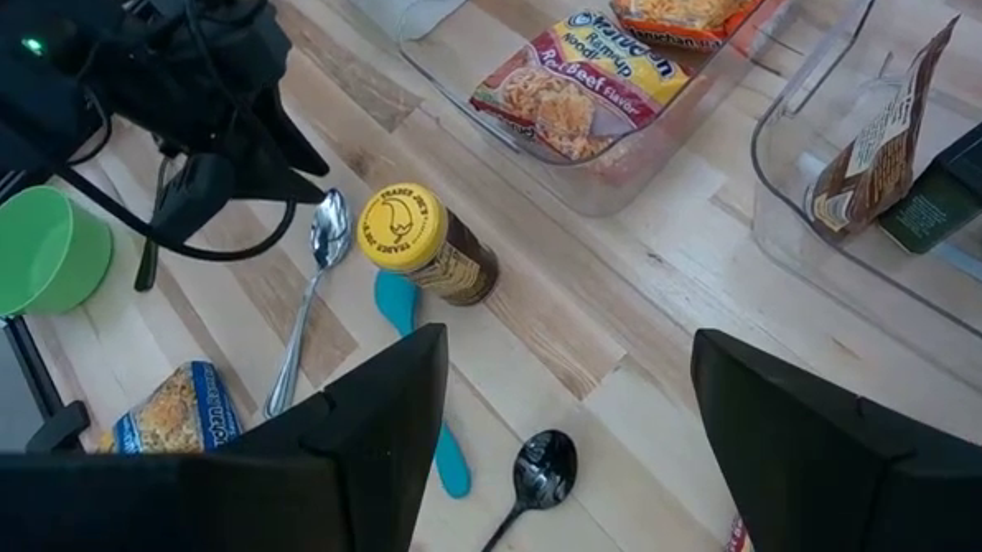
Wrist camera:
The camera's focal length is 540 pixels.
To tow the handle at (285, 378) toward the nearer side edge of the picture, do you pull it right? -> no
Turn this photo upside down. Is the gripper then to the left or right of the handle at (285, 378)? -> left
